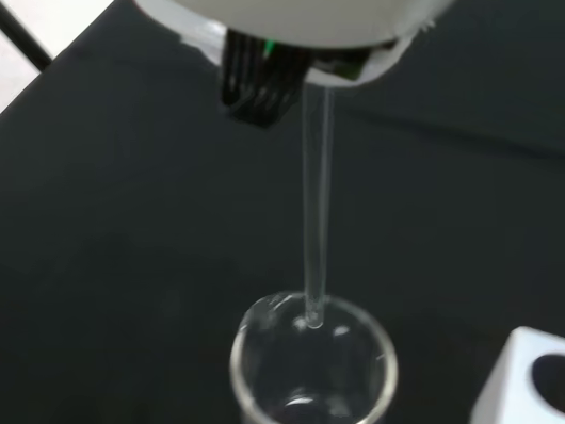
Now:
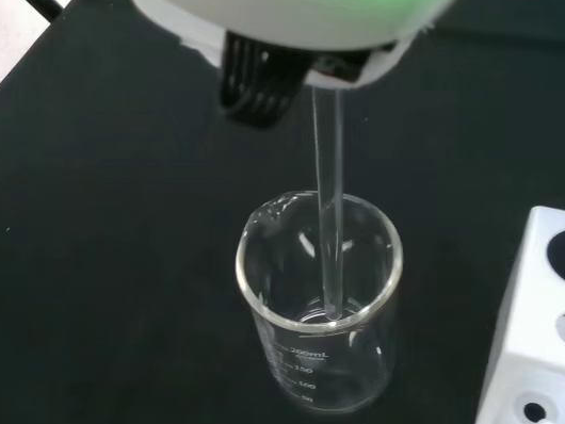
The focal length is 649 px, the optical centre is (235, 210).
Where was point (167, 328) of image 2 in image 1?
[144, 406]
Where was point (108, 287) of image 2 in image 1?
[85, 356]
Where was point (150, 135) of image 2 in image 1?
[137, 199]
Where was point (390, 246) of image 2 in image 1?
[382, 357]
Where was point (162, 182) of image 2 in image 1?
[146, 250]
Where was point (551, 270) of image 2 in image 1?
[534, 393]
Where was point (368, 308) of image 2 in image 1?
[362, 423]
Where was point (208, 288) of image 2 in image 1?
[188, 366]
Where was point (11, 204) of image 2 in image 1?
out of view
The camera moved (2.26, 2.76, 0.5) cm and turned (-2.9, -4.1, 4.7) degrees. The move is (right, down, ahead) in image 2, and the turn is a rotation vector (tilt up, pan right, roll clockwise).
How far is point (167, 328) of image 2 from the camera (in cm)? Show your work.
In image 1: (144, 406)
Lens distortion: small
With the camera's turn undone = (144, 406) rotated by (2.9, 4.1, -4.7) degrees = (207, 374)
Shift in y = 374 − 328 = 46 px
Pixels from centre = 374 − 210 = 164 px
Depth = (focal length × move down − pixels from centre × move ahead) ÷ shift = (649 × 2.76 − 164 × 0.5) ÷ 46 = (1791.24 − 82) ÷ 46 = 1709.24 ÷ 46 = 37.2 cm
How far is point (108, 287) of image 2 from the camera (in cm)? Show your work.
In image 1: (85, 356)
Lens distortion: small
With the camera's turn undone = (85, 356) rotated by (2.9, 4.1, -4.7) degrees = (145, 330)
Shift in y = 330 − 287 = 43 px
Pixels from centre = 330 − 210 = 120 px
Depth = (focal length × move down − pixels from centre × move ahead) ÷ shift = (649 × 2.76 − 120 × 0.5) ÷ 43 = (1791.24 − 60) ÷ 43 = 1731.24 ÷ 43 = 40.3 cm
